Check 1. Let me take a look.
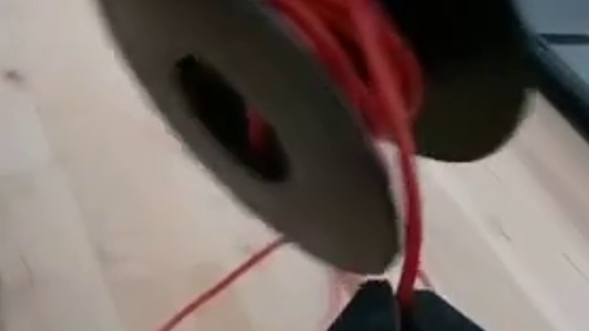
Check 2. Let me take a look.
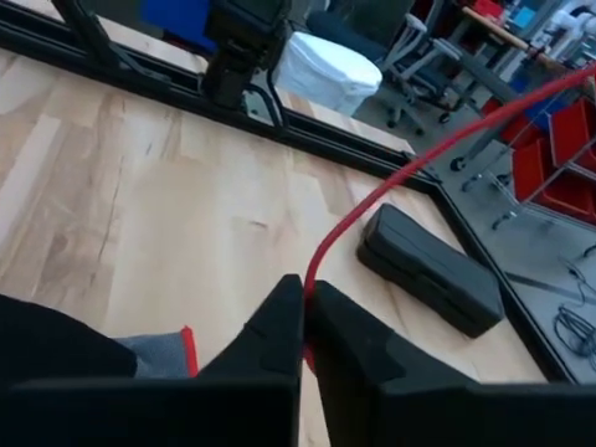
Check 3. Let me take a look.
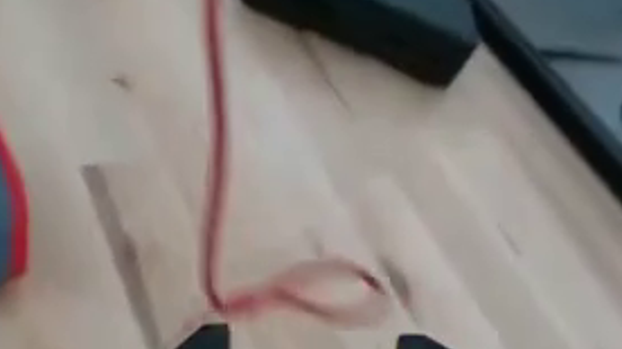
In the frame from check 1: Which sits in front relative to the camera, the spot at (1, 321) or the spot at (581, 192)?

spot at (1, 321)

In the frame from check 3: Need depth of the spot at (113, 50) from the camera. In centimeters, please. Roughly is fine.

39

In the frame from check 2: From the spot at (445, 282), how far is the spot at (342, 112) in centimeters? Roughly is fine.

140

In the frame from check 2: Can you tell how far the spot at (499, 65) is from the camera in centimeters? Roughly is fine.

340

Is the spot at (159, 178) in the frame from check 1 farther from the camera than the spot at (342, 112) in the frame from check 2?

No

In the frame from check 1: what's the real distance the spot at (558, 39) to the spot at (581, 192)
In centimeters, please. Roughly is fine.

233

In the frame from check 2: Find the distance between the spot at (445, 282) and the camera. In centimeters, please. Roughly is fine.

41

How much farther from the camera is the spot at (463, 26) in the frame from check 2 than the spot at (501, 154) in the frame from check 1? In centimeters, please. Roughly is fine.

311

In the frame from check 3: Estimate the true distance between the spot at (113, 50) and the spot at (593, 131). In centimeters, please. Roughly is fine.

33

